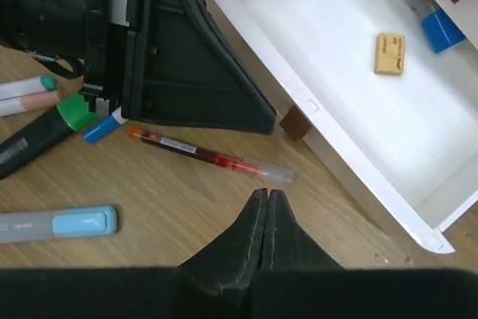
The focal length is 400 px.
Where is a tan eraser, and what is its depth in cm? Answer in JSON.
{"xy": [390, 47], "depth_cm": 33.3}
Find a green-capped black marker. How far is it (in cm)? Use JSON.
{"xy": [69, 116], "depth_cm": 32.1}
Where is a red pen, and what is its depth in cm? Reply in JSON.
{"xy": [249, 165], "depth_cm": 33.2}
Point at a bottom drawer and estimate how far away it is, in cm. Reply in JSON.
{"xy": [419, 142], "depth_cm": 34.0}
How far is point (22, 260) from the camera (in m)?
0.322
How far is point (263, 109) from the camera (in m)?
0.239
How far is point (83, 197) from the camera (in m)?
0.330
